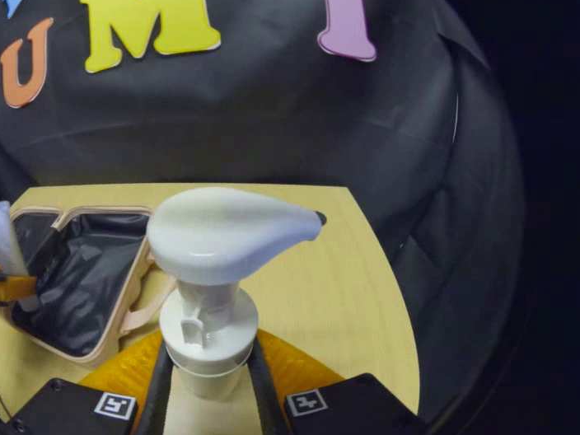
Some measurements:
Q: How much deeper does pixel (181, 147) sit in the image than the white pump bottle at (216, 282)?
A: About 0.558m
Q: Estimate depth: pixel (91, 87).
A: About 0.463m
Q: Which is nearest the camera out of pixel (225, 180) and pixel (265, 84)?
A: Pixel (265, 84)
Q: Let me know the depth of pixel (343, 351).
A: About 0.346m
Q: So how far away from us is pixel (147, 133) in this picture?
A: About 0.587m
